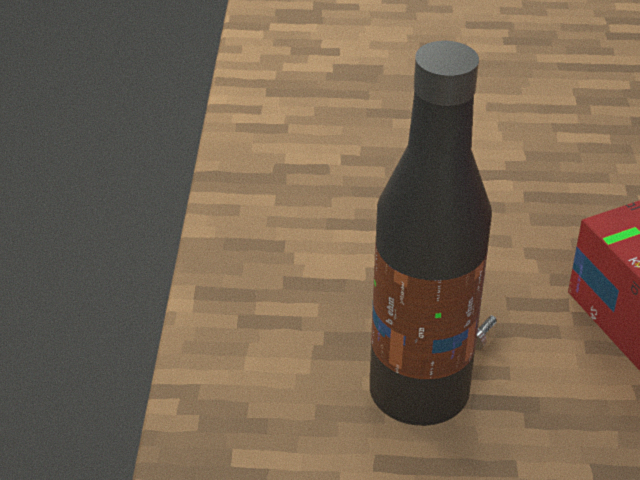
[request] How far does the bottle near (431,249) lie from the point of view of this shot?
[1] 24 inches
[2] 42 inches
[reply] [1] 24 inches
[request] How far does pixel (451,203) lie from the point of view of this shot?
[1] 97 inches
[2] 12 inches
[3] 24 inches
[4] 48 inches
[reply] [3] 24 inches
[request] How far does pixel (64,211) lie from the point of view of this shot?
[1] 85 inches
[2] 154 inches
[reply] [1] 85 inches
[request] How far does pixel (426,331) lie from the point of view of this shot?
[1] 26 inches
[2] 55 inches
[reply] [1] 26 inches
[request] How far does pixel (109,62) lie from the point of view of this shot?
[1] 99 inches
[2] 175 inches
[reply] [1] 99 inches
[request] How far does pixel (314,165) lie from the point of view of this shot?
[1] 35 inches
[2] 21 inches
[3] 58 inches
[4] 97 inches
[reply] [1] 35 inches
